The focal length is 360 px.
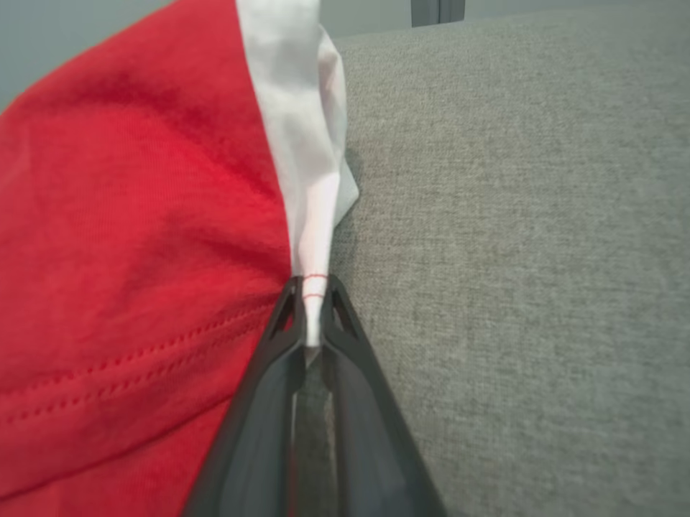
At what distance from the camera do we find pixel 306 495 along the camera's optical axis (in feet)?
0.250

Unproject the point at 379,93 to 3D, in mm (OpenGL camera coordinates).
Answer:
(15, 75, -163)

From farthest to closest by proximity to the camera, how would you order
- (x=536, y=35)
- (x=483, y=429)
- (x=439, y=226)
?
(x=536, y=35) → (x=439, y=226) → (x=483, y=429)

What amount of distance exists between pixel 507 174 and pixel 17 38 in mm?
765

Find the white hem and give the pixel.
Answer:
(308,179)

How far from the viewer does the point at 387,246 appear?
110mm

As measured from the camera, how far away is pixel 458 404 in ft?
0.272

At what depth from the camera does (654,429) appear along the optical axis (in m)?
0.076

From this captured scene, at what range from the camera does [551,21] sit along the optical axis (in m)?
0.185

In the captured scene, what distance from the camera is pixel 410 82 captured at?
0.541 ft

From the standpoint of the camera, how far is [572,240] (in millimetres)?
103

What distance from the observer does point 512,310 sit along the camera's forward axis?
3.68 inches

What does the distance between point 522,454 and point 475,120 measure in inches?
4.46

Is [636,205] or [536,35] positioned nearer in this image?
[636,205]

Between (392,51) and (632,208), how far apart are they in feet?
0.456

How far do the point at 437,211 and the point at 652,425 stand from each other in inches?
2.77

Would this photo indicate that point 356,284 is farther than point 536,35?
No

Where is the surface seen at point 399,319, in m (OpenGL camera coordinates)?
(0.014, -0.016, -0.096)
